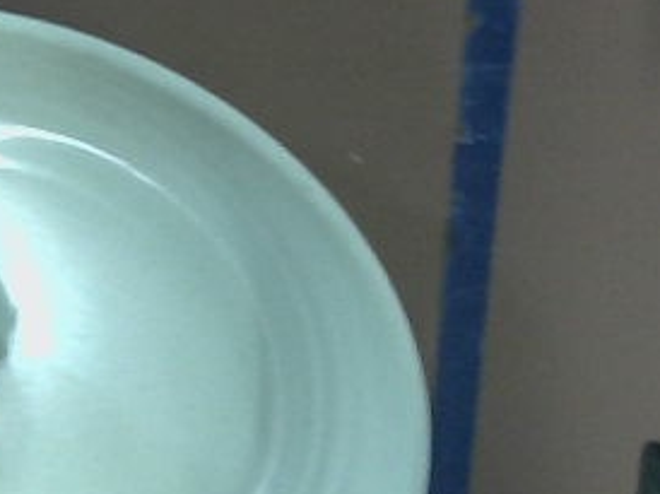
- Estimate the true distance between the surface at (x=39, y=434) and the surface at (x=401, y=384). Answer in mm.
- Close to 80 mm.
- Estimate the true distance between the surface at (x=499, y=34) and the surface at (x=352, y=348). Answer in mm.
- Close to 67 mm.
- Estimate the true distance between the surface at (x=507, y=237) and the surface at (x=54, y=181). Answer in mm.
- Close to 92 mm.
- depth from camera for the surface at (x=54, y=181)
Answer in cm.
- Around 21.3 cm.
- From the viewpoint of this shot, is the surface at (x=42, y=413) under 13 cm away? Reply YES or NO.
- NO
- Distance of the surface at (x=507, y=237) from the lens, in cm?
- 23.4 cm from the camera.
